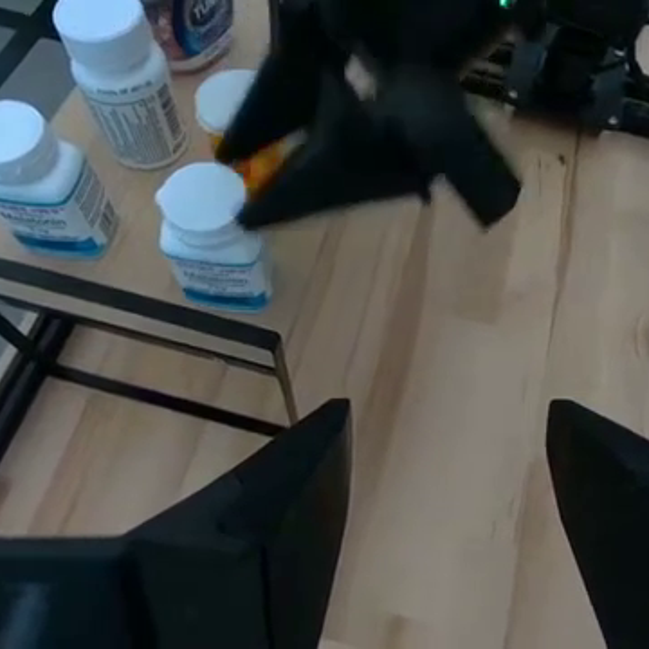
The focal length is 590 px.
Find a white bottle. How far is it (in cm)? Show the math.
Pixel: (35, 181)
Endpoints: (0, 215), (76, 148)
Span in pixels = √((76 - 0)² + (215 - 148)²) = 101 px
Actual span ≈ 5.2 cm
Distance from the camera = focal length × actual span / span in pixels = 590 × 5.2 / 101 = 30.4 cm
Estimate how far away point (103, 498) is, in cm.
42.2
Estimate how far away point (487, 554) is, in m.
0.434
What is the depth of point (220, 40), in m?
0.401
